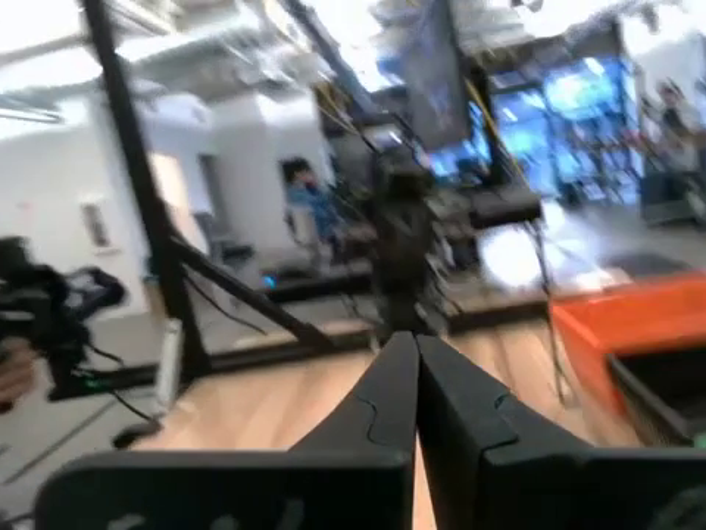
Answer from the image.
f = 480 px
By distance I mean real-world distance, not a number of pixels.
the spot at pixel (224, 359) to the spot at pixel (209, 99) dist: 4.34 m.
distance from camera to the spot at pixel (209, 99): 4.63 m.
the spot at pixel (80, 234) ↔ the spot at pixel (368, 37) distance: 3.30 m.
